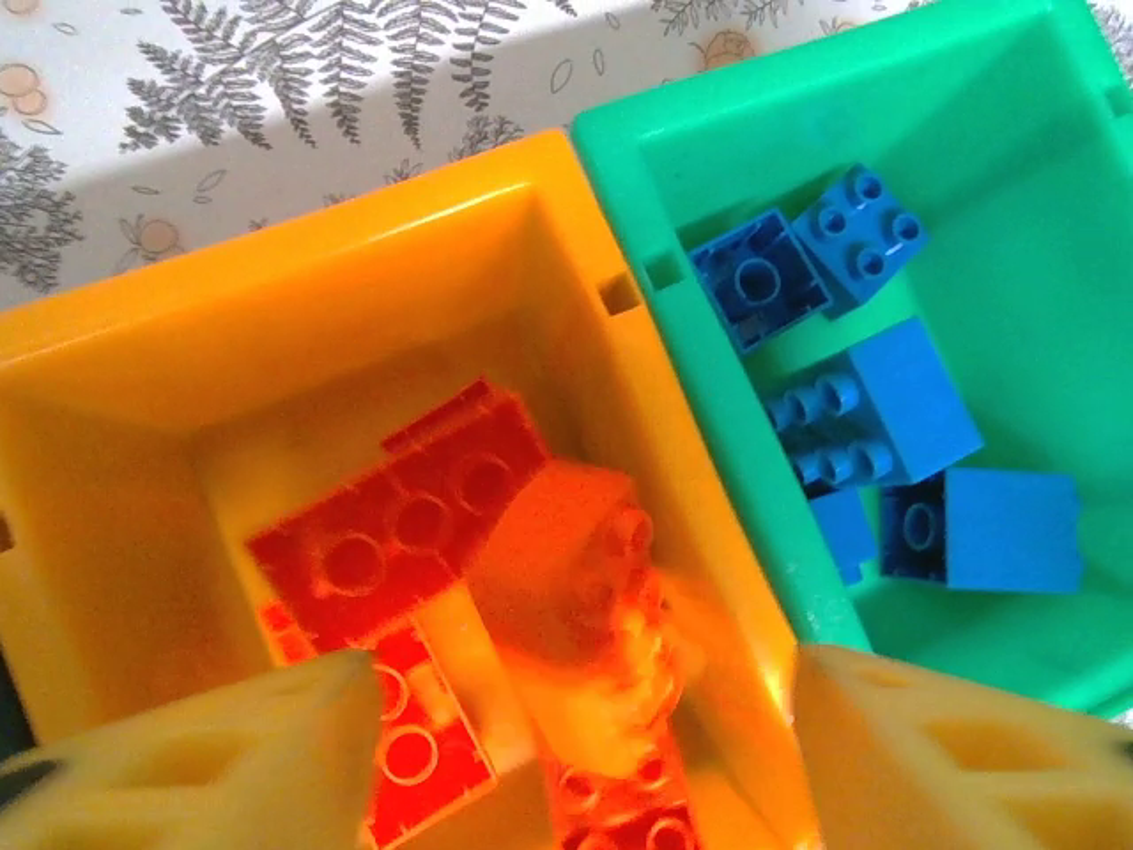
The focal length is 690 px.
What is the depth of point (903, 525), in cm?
20.0
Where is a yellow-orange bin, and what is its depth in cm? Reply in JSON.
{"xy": [190, 397], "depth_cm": 15.6}
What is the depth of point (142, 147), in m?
0.20
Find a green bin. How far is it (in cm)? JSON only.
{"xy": [988, 107], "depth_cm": 16.9}
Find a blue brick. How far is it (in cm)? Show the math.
Location: (765, 287)
Opposite edges: (734, 230), (785, 327)
Size in the image = sqrt((785 - 734)**2 + (327 - 230)**2) = 110 px
Physical size ~ 3.0 cm
Depth = focal length * physical size / size in the image = 690 * 3.0 / 110 = 18.8 cm
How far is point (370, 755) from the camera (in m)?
0.09
